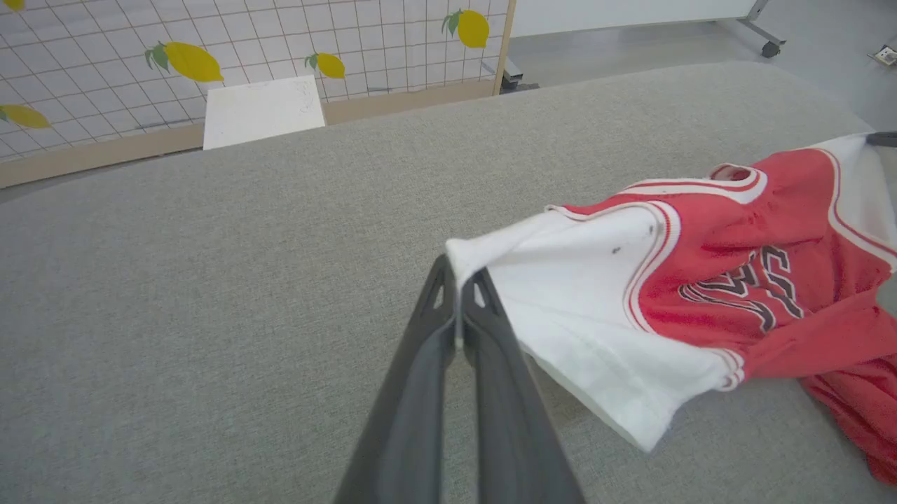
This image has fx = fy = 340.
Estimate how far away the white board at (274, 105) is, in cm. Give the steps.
Real size: about 21.8 cm
Endpoints: (205, 120), (318, 97)
Apparent size = sqrt((318 - 205)^2 + (120 - 97)^2) = 115 px
Depth = focal length * real size / apparent size = 340 * 21.8 / 115 = 64.5 cm
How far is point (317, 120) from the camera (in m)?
0.662
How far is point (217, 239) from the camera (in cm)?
24.9
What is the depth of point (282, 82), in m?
0.732
